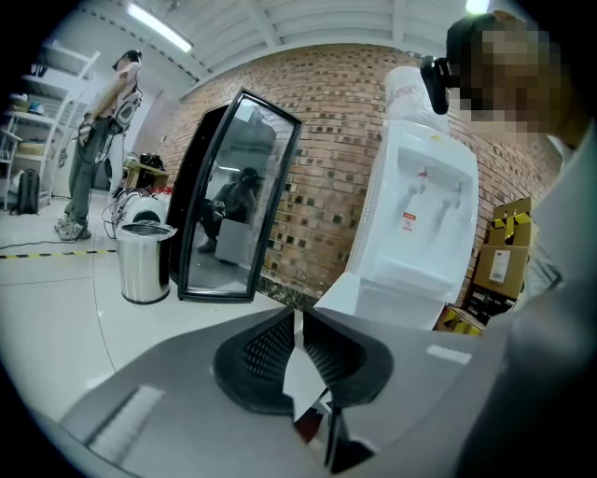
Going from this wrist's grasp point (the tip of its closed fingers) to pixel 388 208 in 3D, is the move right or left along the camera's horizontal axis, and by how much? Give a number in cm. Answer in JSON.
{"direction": "right", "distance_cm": 20.6}

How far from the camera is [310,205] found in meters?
0.769

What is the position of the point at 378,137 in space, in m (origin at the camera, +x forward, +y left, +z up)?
(0.638, -0.455, 0.568)

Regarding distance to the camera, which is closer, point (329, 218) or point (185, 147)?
point (329, 218)

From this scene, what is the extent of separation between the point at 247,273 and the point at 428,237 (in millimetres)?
747

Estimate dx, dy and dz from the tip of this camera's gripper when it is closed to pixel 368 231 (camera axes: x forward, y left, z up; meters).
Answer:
(0.196, -0.156, 0.068)

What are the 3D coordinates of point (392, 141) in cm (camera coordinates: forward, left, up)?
(28.1, -24.2, 24.8)

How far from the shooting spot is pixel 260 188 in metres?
0.647

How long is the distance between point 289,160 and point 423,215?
609 mm

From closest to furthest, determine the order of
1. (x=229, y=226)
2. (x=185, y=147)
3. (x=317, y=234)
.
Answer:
(x=229, y=226) → (x=317, y=234) → (x=185, y=147)

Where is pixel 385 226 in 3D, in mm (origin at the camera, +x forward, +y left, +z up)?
(300, -206, 26)

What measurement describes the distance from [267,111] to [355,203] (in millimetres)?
656

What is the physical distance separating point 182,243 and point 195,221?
0.343ft

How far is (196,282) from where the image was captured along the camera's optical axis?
0.554 m

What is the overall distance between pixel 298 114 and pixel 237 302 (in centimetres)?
125.8

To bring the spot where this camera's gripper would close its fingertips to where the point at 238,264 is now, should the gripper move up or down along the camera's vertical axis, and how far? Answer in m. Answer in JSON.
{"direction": "down", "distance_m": 0.084}

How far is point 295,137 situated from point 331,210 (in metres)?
0.434

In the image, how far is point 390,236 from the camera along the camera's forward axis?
307mm

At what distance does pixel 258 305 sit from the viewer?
2.301 feet

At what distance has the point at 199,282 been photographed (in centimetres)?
56.3

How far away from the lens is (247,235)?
26.10 inches

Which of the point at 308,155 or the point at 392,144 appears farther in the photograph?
the point at 308,155

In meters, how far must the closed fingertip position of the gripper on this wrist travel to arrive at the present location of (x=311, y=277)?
0.676

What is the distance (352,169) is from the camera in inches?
27.25

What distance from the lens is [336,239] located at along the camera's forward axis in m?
0.719

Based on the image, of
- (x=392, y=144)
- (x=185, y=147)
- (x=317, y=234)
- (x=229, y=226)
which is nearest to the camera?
(x=392, y=144)

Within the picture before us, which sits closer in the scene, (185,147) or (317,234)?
(317,234)
